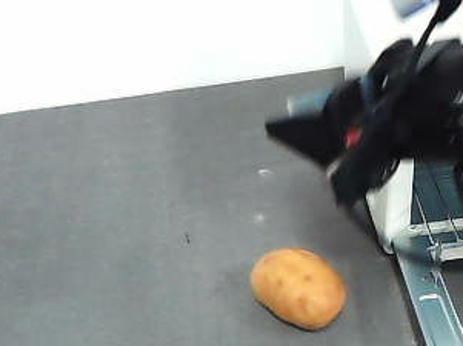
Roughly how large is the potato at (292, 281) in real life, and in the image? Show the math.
Actual span ≈ 8.8 cm
Edge pixels: (259, 257), (336, 314)
Span in the image = √((336 - 259)² + (314 - 257)²) = 96 px
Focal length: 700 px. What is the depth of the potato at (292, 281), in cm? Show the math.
Depth = focal length · actual span / span in the image = 700 · 8.8 / 96 = 64.2 cm
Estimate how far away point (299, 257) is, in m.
0.616
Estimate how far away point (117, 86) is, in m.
0.883
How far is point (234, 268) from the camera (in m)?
0.684
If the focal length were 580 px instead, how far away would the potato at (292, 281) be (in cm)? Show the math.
Depth = focal length · actual span / span in the image = 580 · 8.8 / 96 = 53.2 cm
